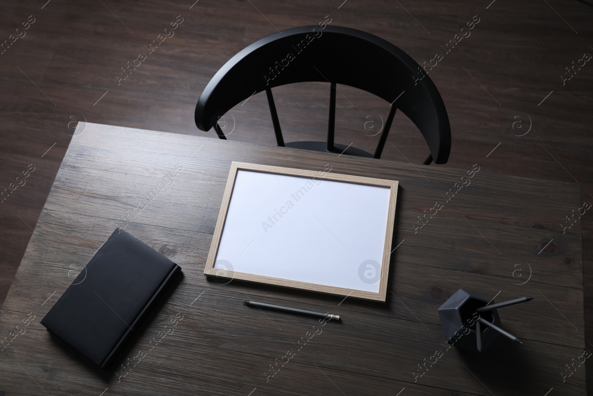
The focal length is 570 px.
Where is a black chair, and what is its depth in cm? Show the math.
Location: (334, 70)
Edges: (220, 70), (440, 98)
Span in the image = √((440 - 220)² + (98 - 70)²) = 222 px
Physical span ≈ 46.9 cm
Depth = focal length × physical span / span in the image = 570 × 46.9 / 222 = 120.4 cm
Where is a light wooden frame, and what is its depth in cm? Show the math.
Location: (300, 284)
Edges: (216, 225), (391, 241)
Span in the image = √((391 - 216)² + (241 - 225)²) = 176 px
Physical span ≈ 32.0 cm
Depth = focal length × physical span / span in the image = 570 × 32.0 / 176 = 103.6 cm
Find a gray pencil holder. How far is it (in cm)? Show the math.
Location: (466, 320)
Edges: (450, 296), (486, 347)
Span in the image = √((486 - 450)² + (347 - 296)²) = 62 px
Physical span ≈ 10.1 cm
Depth = focal length × physical span / span in the image = 570 × 10.1 / 62 = 92.9 cm
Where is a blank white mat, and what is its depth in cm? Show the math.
Location: (305, 229)
Edges: (225, 221), (385, 239)
Span in the image = √((385 - 225)² + (239 - 221)²) = 161 px
Physical span ≈ 29.9 cm
Depth = focal length × physical span / span in the image = 570 × 29.9 / 161 = 105.9 cm
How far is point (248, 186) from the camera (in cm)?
109.8
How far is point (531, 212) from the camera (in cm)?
105.0
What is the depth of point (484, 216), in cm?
105.1
